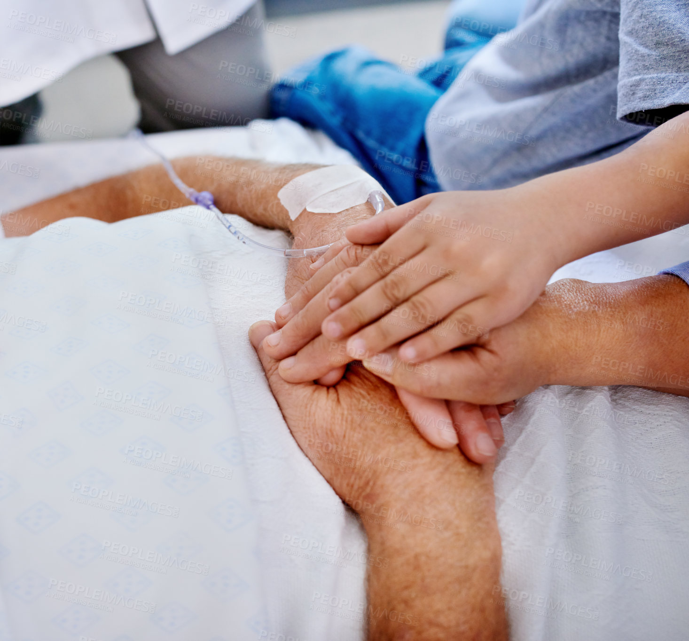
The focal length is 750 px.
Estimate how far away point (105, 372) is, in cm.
46.3
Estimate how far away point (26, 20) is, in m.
0.75
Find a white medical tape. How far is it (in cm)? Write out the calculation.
Location: (327, 189)
Edge pixels: (279, 198), (377, 181)
Apparent size = sqrt((377 - 279)**2 + (198 - 181)**2) = 99 px
Actual size ~ 8.0 cm
Depth = focal length * actual size / apparent size = 750 * 8.0 / 99 = 60.6 cm
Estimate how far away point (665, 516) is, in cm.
46.2
